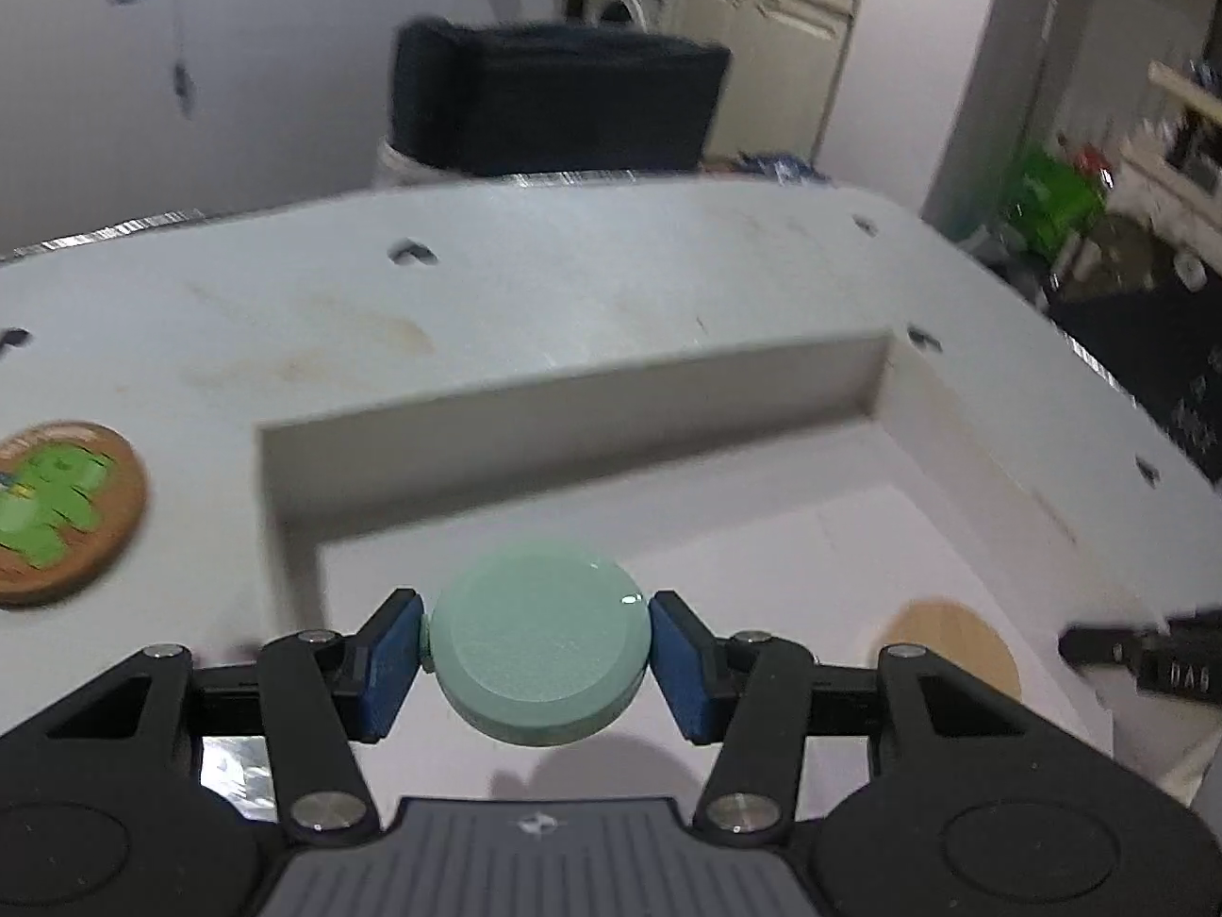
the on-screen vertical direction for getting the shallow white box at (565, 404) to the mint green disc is down
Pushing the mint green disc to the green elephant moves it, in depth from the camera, farther
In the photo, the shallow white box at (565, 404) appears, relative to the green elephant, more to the right.
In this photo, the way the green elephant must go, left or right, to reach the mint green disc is right.
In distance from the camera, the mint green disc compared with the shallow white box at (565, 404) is closer.
